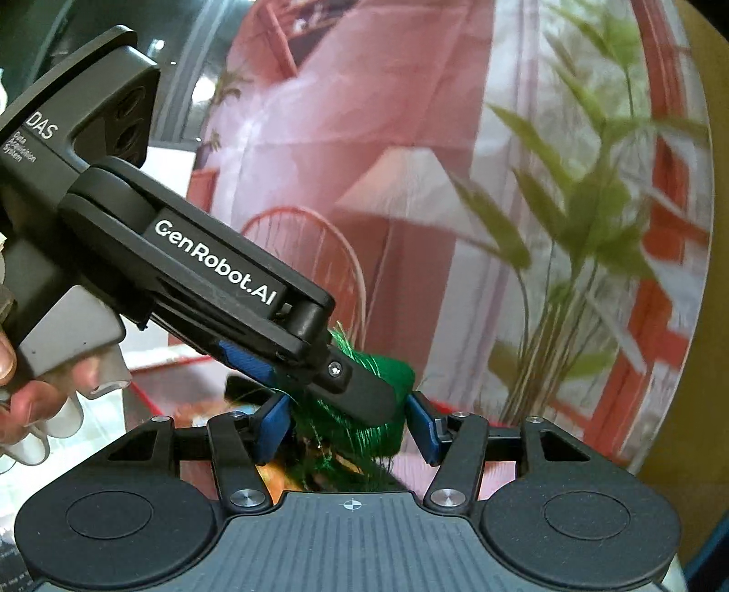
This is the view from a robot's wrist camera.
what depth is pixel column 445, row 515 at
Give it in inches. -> 2.1 inches
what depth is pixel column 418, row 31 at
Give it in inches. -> 18.4 inches
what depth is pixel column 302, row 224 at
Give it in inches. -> 24.8 inches
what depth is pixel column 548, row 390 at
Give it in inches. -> 17.1 inches
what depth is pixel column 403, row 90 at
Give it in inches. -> 19.6 inches
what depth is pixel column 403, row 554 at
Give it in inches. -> 1.7 inches
